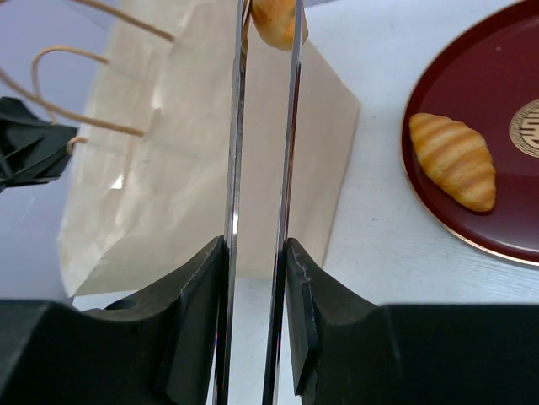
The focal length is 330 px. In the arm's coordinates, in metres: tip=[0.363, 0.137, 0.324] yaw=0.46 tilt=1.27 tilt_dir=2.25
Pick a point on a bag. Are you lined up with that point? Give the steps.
Bag: at (146, 200)
Spot straight below the gripper: (410, 289)
Offset right in the image ≈ -0.127 m
Offset up in the image ≈ 0.053 m
Image right, in the arm's axes = (cos(yaw), sin(yaw)) = (cos(0.46), sin(0.46)) = (0.896, 0.444)
Image up, in the arm's axes = (-sin(yaw), cos(yaw)) = (-0.444, 0.896)
Move = offset right × image right + offset up × image up = -0.127 × (0.896, 0.444) + 0.053 × (-0.444, 0.896) = (-0.137, -0.009) m
Target = tip + move = (0.363, 0.137) + (-0.137, -0.009) = (0.226, 0.128) m
Distance to move = √((-0.137)² + (-0.009)²) = 0.137 m
Lined up (within 0.02 m)? 0.137 ≥ 0.02, so no
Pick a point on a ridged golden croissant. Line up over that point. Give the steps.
Ridged golden croissant: at (453, 155)
Spot straight below the gripper: (410, 289)
Offset right in the image ≈ 0.072 m
Offset up in the image ≈ 0.135 m
Image right, in the arm's axes = (cos(yaw), sin(yaw)) = (cos(0.46), sin(0.46)) = (0.896, 0.444)
Image up, in the arm's axes = (-sin(yaw), cos(yaw)) = (-0.444, 0.896)
Move = offset right × image right + offset up × image up = 0.072 × (0.896, 0.444) + 0.135 × (-0.444, 0.896) = (0.005, 0.153) m
Target = tip + move = (0.363, 0.137) + (0.005, 0.153) = (0.368, 0.290) m
Distance to move = √(0.005² + 0.153²) = 0.153 m
Lined up before moving (within 0.02 m)? 0.153 ≥ 0.02, so no
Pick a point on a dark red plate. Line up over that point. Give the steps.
Dark red plate: at (482, 82)
Spot straight below the gripper: (410, 289)
Offset right in the image ≈ 0.114 m
Offset up in the image ≈ 0.241 m
Image right, in the arm's axes = (cos(yaw), sin(yaw)) = (cos(0.46), sin(0.46)) = (0.896, 0.444)
Image up, in the arm's axes = (-sin(yaw), cos(yaw)) = (-0.444, 0.896)
Move = offset right × image right + offset up × image up = 0.114 × (0.896, 0.444) + 0.241 × (-0.444, 0.896) = (-0.005, 0.267) m
Target = tip + move = (0.363, 0.137) + (-0.005, 0.267) = (0.358, 0.404) m
Distance to move = √((-0.005)² + 0.267²) = 0.267 m
Lined up before moving (within 0.02 m)? 0.267 ≥ 0.02, so no
